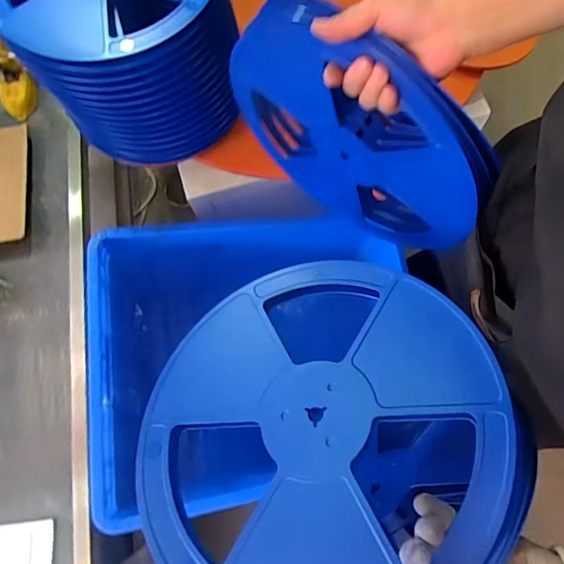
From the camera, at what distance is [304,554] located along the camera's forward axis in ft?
1.182

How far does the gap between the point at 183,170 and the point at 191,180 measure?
0.081ft

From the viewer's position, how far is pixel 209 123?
0.819 meters

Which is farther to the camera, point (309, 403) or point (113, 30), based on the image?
point (113, 30)

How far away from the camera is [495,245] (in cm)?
42.2

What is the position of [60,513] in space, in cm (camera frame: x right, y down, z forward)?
(-33.9, 35.9, 78.0)

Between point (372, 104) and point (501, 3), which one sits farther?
point (372, 104)

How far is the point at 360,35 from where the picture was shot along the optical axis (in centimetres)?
35.9

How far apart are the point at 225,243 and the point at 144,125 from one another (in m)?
0.283

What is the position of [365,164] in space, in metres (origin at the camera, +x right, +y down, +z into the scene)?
(0.096, -0.134, 0.505)

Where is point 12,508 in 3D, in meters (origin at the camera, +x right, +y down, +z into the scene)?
(-0.414, 0.352, 0.790)

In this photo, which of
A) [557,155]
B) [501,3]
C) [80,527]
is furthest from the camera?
[80,527]

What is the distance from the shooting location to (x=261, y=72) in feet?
1.630

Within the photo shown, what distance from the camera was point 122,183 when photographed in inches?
53.60

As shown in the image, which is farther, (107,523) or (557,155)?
(107,523)

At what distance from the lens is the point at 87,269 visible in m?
0.841

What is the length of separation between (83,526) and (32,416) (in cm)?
20.1

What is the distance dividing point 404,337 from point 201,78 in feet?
1.772

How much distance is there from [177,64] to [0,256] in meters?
0.519

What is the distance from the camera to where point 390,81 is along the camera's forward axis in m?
0.370

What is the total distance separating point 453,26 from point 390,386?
0.299m

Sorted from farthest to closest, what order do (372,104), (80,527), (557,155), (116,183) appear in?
1. (116,183)
2. (80,527)
3. (372,104)
4. (557,155)

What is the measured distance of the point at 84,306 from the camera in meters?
0.835
